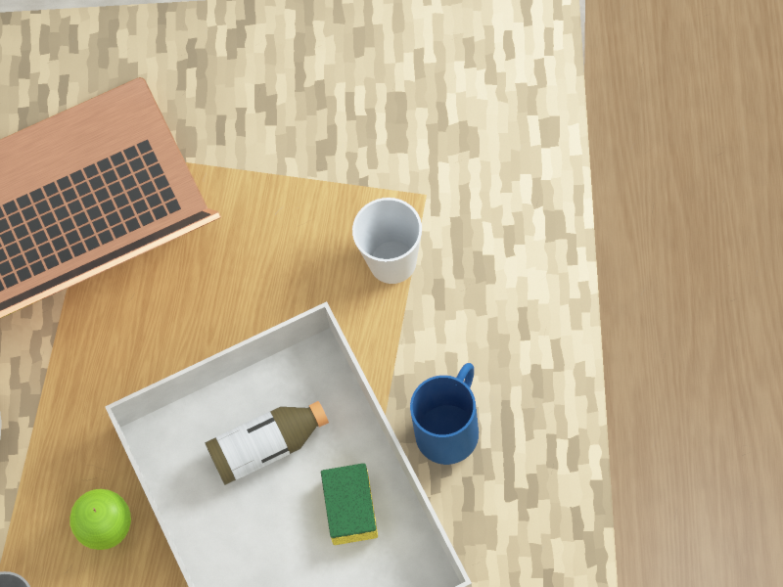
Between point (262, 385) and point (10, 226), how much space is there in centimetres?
39.9

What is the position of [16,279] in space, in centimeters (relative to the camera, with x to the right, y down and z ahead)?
(-47.9, -1.8, 311.0)

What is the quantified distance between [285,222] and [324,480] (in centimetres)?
36.8

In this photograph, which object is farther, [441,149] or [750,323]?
[750,323]

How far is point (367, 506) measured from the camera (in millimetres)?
2937

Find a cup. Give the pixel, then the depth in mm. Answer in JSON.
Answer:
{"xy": [389, 238], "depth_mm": 3097}

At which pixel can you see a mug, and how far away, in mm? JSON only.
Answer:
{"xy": [445, 417], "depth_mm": 3012}

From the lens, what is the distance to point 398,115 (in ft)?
10.417

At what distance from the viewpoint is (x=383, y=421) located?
294.5 cm

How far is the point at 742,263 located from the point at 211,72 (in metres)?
1.132

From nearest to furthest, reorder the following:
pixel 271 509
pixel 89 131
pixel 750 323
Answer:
pixel 271 509
pixel 89 131
pixel 750 323

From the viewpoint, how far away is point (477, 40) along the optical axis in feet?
10.527

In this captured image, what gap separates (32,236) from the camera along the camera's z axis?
3.131 metres

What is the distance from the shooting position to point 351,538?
294.3cm

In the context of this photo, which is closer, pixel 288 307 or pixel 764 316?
pixel 288 307

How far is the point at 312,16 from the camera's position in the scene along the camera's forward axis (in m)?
3.239

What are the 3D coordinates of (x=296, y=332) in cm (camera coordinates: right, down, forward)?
(-11.9, 4.8, 302.9)

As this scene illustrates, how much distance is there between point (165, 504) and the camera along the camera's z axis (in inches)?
117.90

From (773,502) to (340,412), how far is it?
3.443ft
